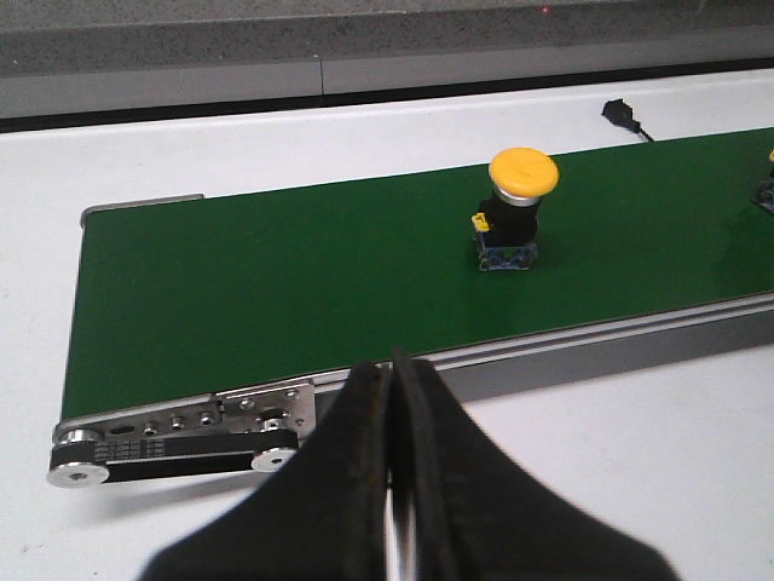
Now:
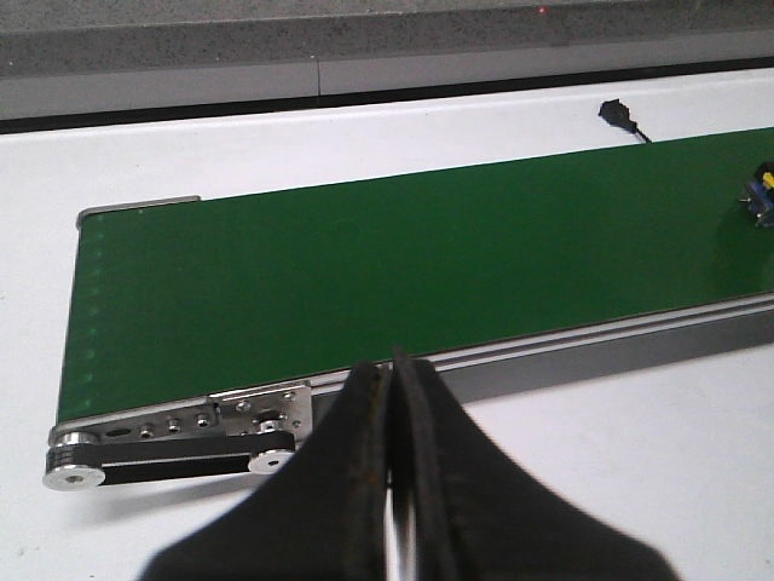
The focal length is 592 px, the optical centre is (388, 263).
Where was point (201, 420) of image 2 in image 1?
[204, 418]
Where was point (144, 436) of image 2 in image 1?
[148, 433]
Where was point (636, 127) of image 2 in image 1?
[639, 127]
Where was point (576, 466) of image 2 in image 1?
[577, 465]
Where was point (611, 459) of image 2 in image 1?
[612, 458]
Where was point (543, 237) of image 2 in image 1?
[545, 237]
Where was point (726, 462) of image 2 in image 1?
[727, 462]
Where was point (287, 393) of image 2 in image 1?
[290, 392]
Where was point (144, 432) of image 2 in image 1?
[148, 430]
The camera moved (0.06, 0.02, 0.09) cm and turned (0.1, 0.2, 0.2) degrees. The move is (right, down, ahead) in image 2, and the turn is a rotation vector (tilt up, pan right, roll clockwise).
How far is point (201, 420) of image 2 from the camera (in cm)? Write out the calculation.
In image 1: (204, 418)
Lens distortion: small
Without the rotation = (204, 418) rotated by (-0.1, -0.2, -0.2) degrees = (202, 420)
Parallax in x = 202 - 201 = 1 px, too small to triangulate
Depth ≈ 31.5 cm
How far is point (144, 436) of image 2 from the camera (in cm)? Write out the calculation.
In image 1: (148, 433)
Lens distortion: small
Without the rotation = (148, 433) rotated by (-0.1, -0.2, -0.2) degrees = (146, 435)
Parallax in x = 146 - 144 = 2 px, too small to triangulate
Depth ≈ 31.1 cm
